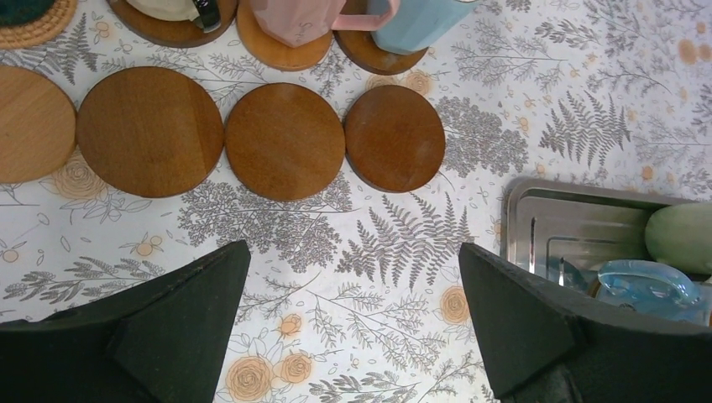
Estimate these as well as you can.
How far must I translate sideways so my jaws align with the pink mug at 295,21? left by 4.7 centimeters
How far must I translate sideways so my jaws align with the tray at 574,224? right by 26.7 centimeters
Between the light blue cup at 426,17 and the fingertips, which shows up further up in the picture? the light blue cup at 426,17
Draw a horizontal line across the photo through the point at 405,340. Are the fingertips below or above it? above
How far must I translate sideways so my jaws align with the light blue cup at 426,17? right by 5.6 centimeters
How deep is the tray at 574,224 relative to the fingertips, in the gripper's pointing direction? 18.2 centimeters
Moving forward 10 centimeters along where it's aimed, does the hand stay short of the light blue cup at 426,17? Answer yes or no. yes
